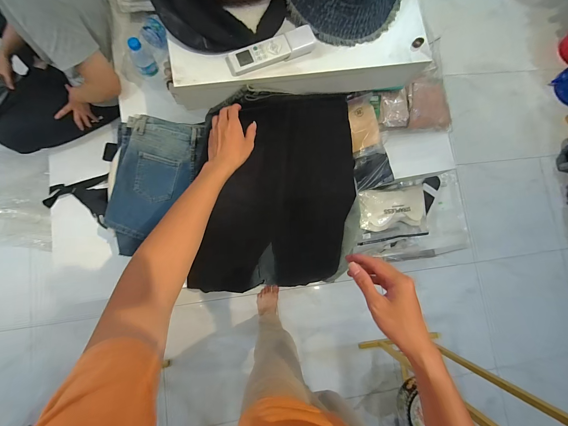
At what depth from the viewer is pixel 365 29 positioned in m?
0.588

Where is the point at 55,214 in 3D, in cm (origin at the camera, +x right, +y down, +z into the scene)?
(-91.0, 0.5, 101.6)

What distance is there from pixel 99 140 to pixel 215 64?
805 mm

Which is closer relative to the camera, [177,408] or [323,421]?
[323,421]

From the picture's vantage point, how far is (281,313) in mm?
1356

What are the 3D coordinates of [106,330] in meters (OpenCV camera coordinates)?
(-0.186, 0.123, 0.267)

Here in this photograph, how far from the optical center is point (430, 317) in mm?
1553

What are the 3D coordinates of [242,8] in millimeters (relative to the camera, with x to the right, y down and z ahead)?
(-82, -407, 507)

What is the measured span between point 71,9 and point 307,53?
0.642 metres

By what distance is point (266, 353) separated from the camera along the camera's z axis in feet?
2.265

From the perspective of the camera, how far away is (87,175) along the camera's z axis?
1055mm

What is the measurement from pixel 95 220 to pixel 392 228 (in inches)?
46.89

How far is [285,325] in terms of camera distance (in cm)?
135.5

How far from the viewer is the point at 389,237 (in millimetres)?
1017

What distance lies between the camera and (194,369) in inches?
49.64

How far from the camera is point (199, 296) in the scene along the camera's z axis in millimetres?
1335

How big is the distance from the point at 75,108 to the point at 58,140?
0.171m

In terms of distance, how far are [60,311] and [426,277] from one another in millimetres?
1819

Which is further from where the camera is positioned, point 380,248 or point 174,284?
point 380,248

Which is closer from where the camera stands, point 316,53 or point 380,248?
point 316,53

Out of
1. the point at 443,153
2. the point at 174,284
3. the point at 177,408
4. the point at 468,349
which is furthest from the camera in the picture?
the point at 468,349

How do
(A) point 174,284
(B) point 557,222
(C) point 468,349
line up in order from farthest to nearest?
(B) point 557,222, (C) point 468,349, (A) point 174,284

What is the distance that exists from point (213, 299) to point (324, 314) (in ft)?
1.973
